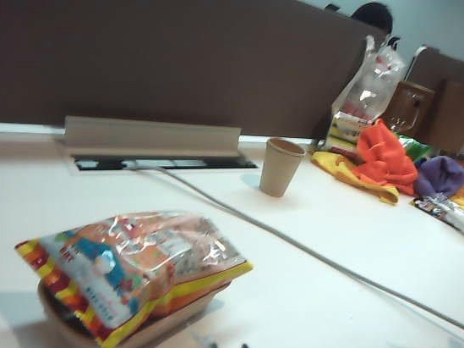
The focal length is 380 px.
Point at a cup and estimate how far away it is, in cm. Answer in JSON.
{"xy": [285, 156], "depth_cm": 70.9}
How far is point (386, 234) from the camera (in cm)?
75.9
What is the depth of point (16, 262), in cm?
42.0
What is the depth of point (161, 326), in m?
0.354
